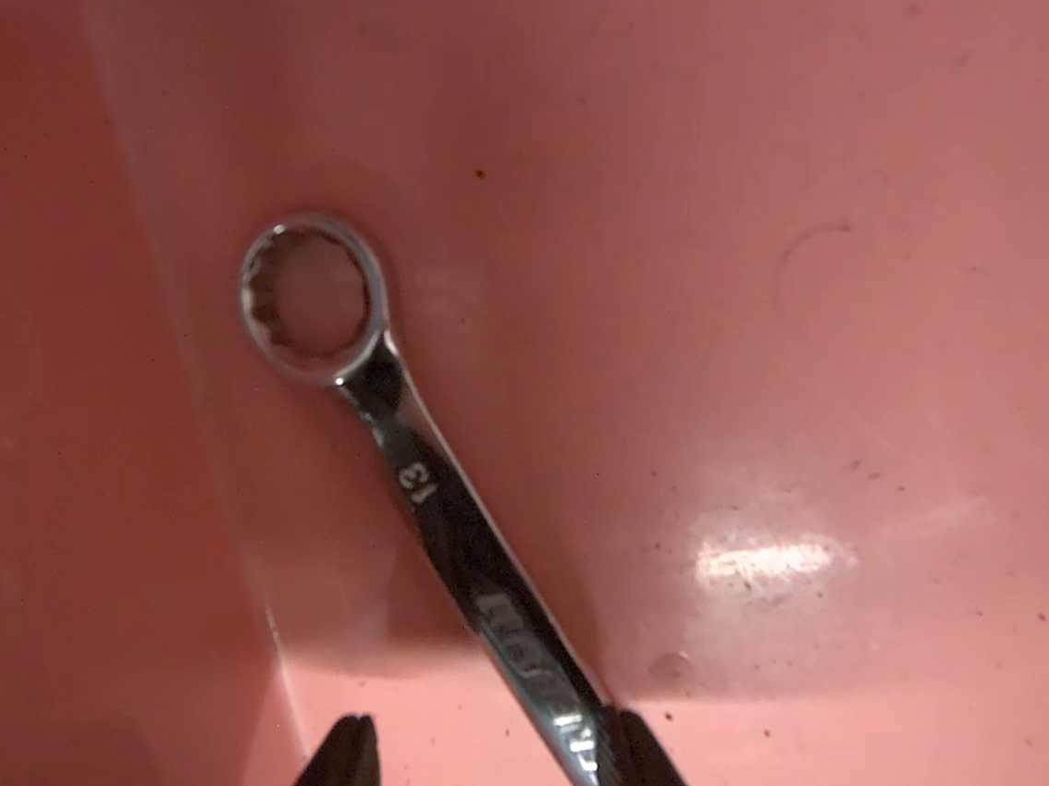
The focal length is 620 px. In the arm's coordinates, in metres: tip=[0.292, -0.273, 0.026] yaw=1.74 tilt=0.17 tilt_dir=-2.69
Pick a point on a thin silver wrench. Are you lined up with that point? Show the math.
Thin silver wrench: at (364, 372)
Where the gripper would land: (496, 694)
Gap right in the picture ≈ -0.018 m
Gap up in the picture ≈ 0.053 m
Picture right, in the arm's axes = (cos(yaw), sin(yaw)) = (cos(1.74), sin(1.74)) = (-0.168, 0.986)
Picture up, in the arm's axes = (-sin(yaw), cos(yaw)) = (-0.986, -0.168)
Move = gap right × picture right + gap up × picture up = -0.018 × (-0.168, 0.986) + 0.053 × (-0.986, -0.168) = (-0.049, -0.027) m
New position = tip + move = (0.292, -0.273) + (-0.049, -0.027) = (0.243, -0.300) m
Length of the move = √((-0.049)² + (-0.027)²) = 0.056 m
Lined up (within 0.02 m)? 0.056 ≥ 0.02, so no
